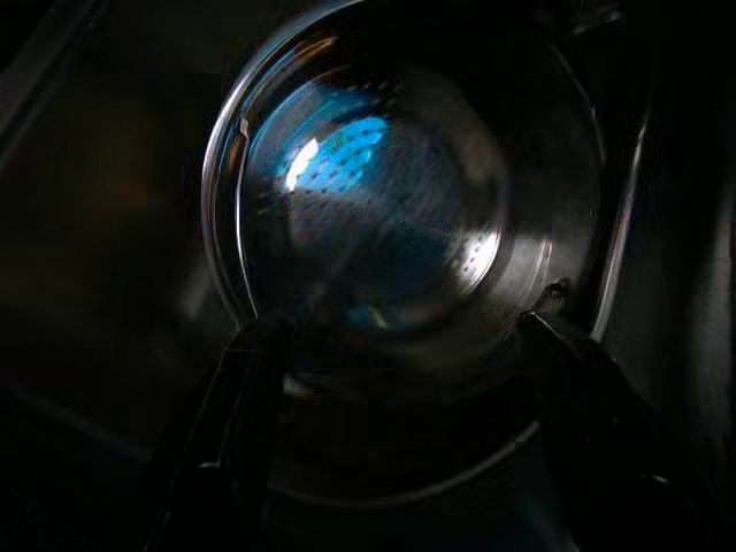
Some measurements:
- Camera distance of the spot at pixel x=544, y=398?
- 3.8 inches.
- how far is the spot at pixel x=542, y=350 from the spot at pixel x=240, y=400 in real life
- 2.3 inches.
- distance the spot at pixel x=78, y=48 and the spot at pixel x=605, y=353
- 16.9 inches.
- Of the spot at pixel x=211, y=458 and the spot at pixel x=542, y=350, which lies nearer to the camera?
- The spot at pixel x=211, y=458.
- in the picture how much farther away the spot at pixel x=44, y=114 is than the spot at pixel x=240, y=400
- 10.6 inches.
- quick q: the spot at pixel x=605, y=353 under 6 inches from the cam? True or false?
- True.
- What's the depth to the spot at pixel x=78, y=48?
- 14.2 inches.
